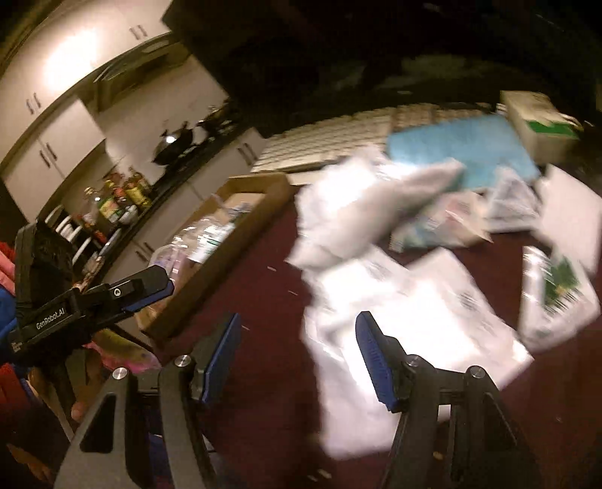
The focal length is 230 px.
estimated depth of the surface at (444, 418) (centimetres) ... 8.9
estimated depth of the blue sheet (centimetres) ... 19.7
